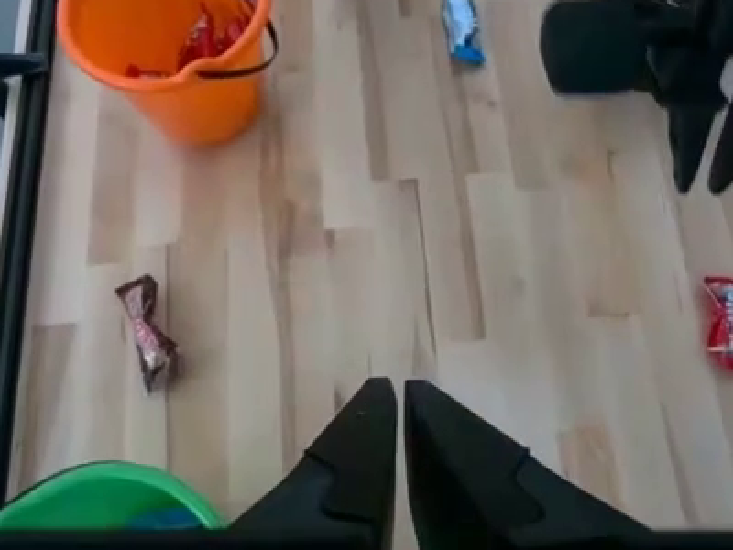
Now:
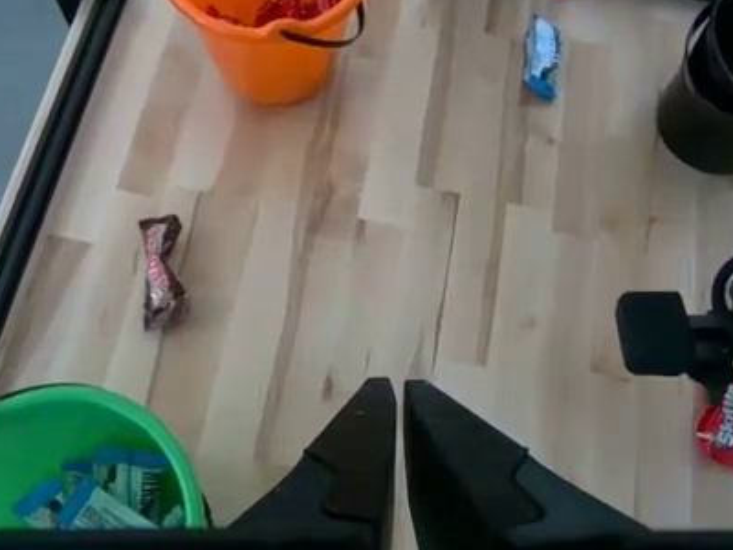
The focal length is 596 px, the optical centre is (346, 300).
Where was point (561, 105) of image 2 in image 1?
[492, 66]
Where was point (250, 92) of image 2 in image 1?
[189, 137]
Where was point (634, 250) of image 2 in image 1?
[602, 187]
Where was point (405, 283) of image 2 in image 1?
[387, 279]
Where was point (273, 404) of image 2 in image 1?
[289, 430]
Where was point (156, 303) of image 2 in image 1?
[152, 364]
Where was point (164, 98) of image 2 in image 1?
[110, 165]
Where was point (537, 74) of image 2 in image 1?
[461, 42]
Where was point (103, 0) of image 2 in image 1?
[28, 88]
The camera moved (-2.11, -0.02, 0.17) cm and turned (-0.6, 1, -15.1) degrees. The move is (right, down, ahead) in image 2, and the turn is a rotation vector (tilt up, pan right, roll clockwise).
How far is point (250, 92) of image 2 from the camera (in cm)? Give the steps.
Same point in image 1: (189, 137)
Lens distortion: small
Corrected for the turn = (189, 137) rotated by (0.6, -1, 15.1) degrees = (227, 93)
Parallax in x = 227 - 250 = -23 px
Pixels from centre = 227 - 346 = -119 px
Depth = (focal length * move right - pixels from centre * move ahead) / parallax = (596 * (-2.11) - (-119) * 0.17) / (-23) = (-1257.56 - (-20.23)) / (-23) = -1237.33 / (-23) = 53.8 cm
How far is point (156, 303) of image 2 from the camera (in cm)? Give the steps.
Same point in image 1: (152, 364)
Lens distortion: small
Corrected for the turn = (152, 364) rotated by (0.6, -1, 15.1) degrees = (131, 304)
Parallax in x = 131 - 156 = -25 px
Pixels from centre = 131 - 346 = -215 px
Depth = (focal length * move right - pixels from centre * move ahead) / parallax = (596 * (-2.11) - (-215) * 0.17) / (-25) = (-1257.56 - (-36.55)) / (-25) = -1221.01 / (-25) = 48.8 cm
